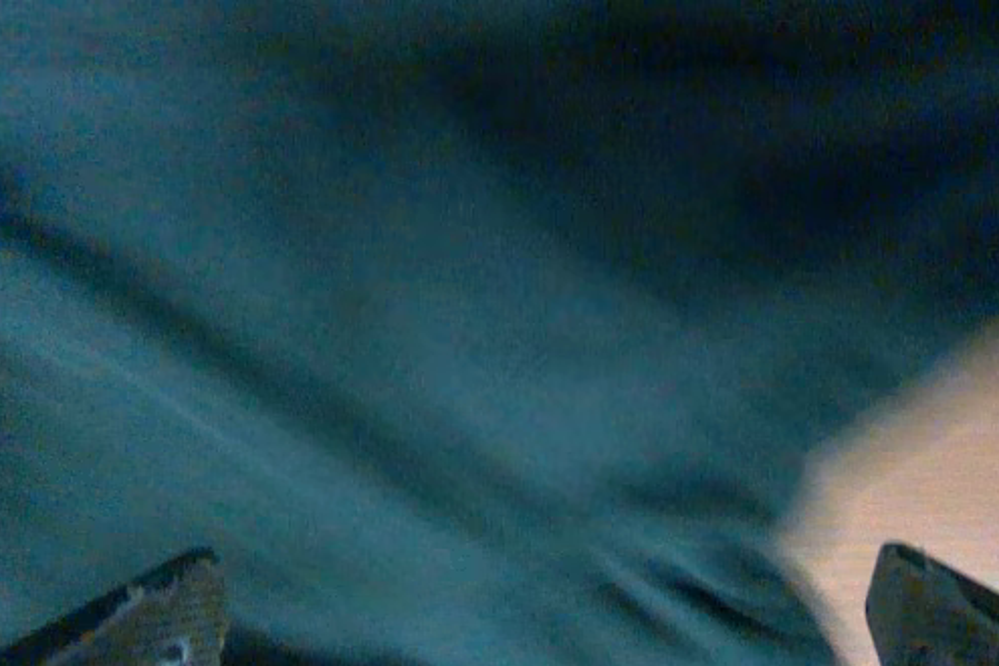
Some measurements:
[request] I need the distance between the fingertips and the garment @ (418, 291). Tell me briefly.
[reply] Distance from the fingertips to the garment: 8.7 cm.
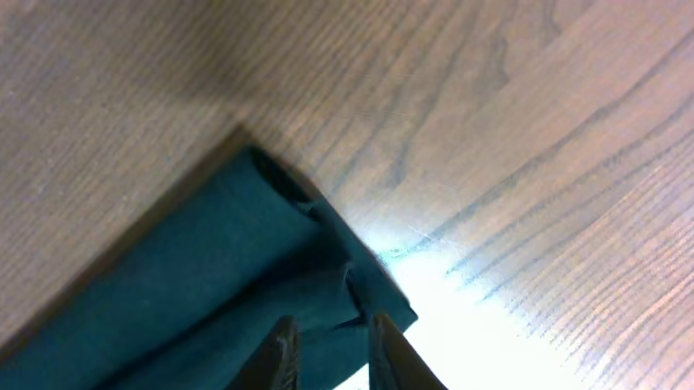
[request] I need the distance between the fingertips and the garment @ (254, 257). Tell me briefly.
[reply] Distance from the fingertips to the garment @ (254, 257): 11.1 cm.
